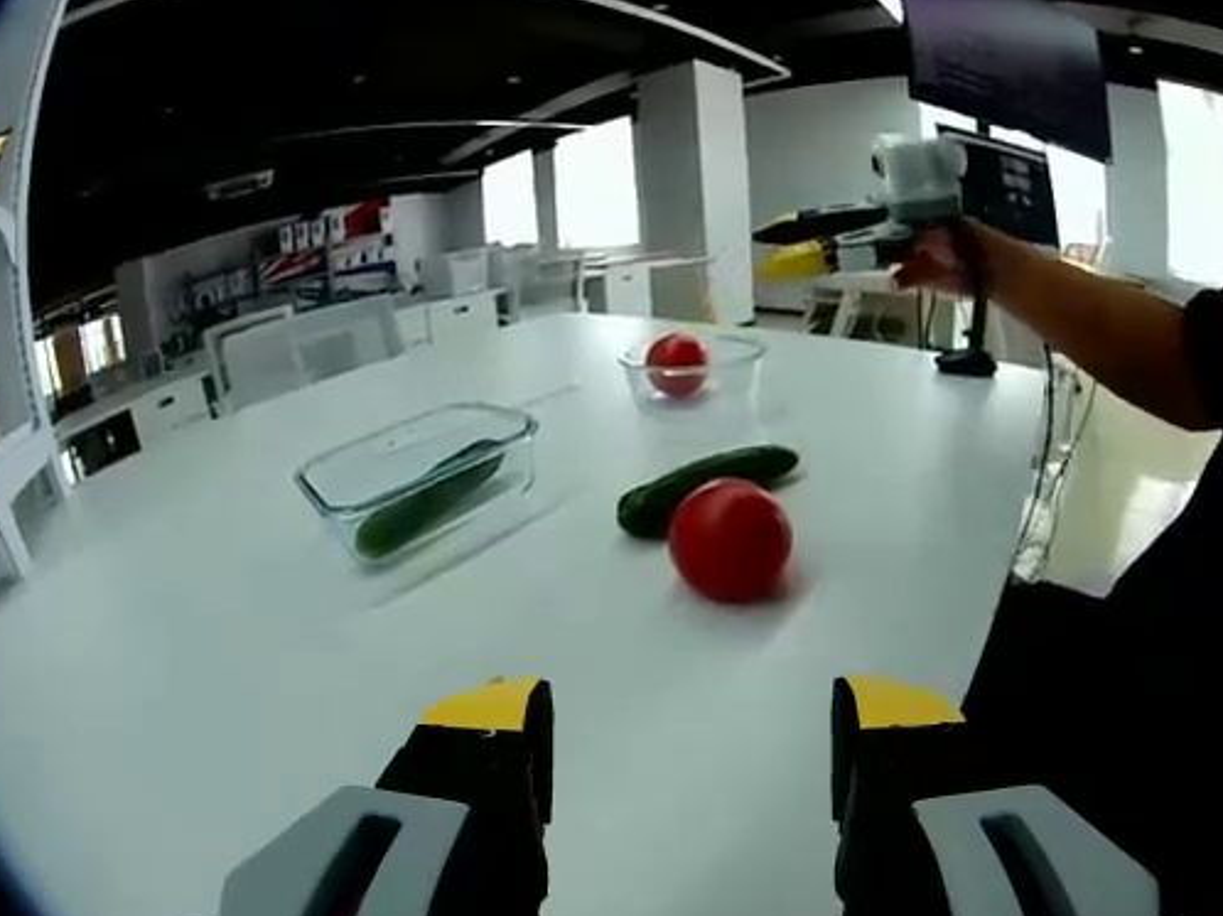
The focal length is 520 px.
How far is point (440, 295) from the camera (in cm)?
252.5
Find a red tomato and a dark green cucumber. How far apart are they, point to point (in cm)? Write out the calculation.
Red tomato: at (730, 536), depth ≈ 27.4 cm
Dark green cucumber: at (430, 504), depth ≈ 32.9 cm
Difference in the image plane ≈ 20.2 cm
Depth difference = 32.9 − 27.4 = 5.5 cm
Straight-line distance = √(difference in the image plane² + depth difference²) = √(20.2² + 5.5²) = 20.9 cm
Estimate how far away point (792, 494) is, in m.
0.397
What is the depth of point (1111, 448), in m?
2.097
